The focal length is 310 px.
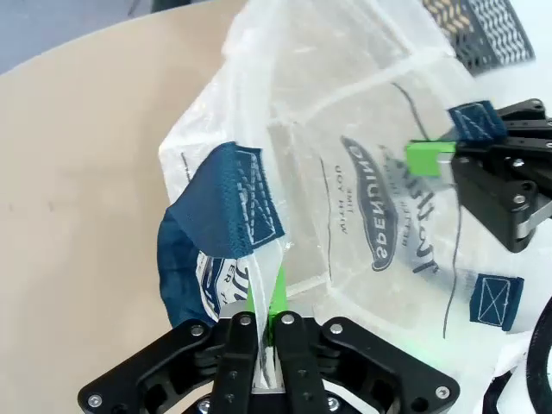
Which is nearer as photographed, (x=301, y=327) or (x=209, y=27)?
(x=301, y=327)

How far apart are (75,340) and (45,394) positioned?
111 mm

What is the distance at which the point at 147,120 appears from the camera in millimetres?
339

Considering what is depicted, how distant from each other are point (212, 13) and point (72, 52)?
7.75 inches

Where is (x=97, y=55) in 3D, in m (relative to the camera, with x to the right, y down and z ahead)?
(-0.232, -0.210, 0.305)

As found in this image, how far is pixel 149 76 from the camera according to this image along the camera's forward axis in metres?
0.334

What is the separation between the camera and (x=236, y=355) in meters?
0.092

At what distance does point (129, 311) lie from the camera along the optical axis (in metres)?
0.342

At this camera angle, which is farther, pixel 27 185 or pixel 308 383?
pixel 27 185

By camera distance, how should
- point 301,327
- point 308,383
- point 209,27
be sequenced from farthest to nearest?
1. point 209,27
2. point 301,327
3. point 308,383

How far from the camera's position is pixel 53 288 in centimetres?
30.2

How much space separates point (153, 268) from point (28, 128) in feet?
0.796

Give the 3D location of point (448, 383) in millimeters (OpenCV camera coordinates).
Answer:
(51, 49, 77)

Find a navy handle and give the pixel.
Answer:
(228, 211)

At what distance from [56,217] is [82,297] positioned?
102 mm

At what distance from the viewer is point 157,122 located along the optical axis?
34.4 centimetres

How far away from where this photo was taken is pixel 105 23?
3.016 ft

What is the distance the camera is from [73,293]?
31.4cm
